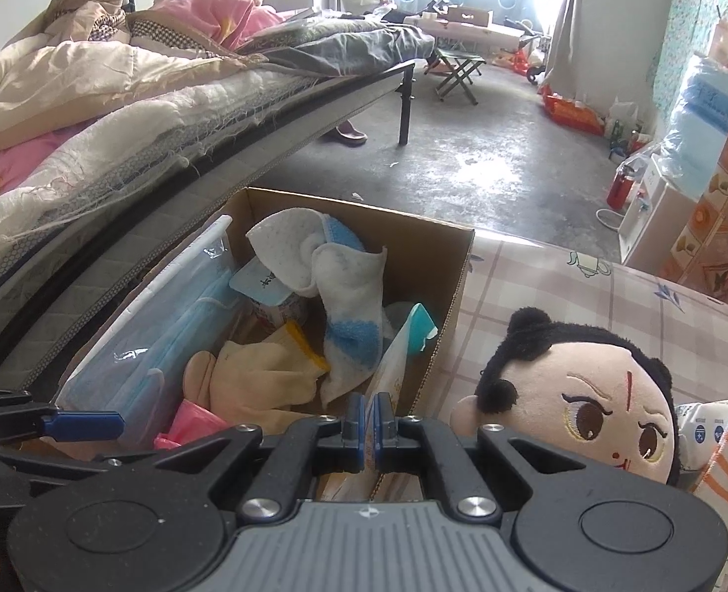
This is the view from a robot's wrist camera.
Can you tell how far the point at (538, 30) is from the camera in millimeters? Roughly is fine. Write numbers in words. two thousand four hundred eighty-nine millimetres
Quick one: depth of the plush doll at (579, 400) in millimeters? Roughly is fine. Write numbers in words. one hundred seventy-two millimetres
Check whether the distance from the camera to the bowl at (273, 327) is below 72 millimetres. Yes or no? not in this picture
